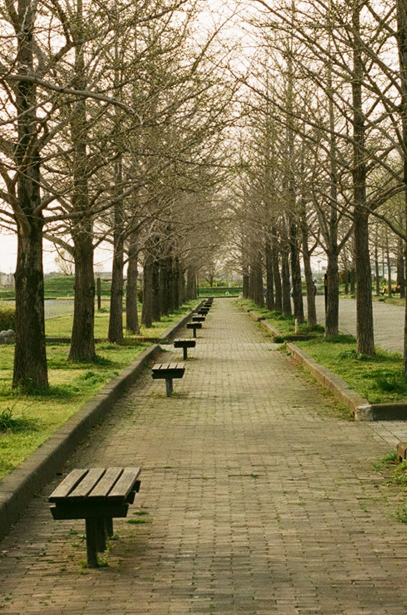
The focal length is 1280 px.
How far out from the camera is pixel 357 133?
2005cm

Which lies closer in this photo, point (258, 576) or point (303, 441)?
point (258, 576)

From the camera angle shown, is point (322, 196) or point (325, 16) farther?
point (322, 196)

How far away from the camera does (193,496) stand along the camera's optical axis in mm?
10326

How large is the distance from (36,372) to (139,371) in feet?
19.1

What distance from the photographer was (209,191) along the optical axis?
1560 inches

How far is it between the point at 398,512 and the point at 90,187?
11012 millimetres

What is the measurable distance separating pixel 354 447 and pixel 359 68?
754cm

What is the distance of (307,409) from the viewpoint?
668 inches

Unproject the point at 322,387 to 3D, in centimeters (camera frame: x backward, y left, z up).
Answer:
(-1999, -187, -126)

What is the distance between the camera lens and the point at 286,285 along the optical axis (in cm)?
4849

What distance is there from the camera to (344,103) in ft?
66.5

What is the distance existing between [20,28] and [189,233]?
32.7 m

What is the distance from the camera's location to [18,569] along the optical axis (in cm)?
781

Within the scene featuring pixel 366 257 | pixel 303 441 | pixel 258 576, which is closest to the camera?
pixel 258 576

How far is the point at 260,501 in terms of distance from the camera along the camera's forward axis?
10.0 meters

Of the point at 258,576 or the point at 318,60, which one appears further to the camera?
the point at 318,60

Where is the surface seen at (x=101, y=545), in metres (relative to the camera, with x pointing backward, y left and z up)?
(-7.94, 0.63, -1.48)

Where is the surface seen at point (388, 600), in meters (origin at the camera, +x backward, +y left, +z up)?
(-6.88, -1.00, -1.58)

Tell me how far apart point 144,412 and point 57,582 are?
31.6 ft

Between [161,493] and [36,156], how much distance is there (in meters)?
6.20

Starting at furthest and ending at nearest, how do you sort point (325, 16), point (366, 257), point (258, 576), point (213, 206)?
point (213, 206)
point (366, 257)
point (325, 16)
point (258, 576)

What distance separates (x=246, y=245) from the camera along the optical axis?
6353 centimetres
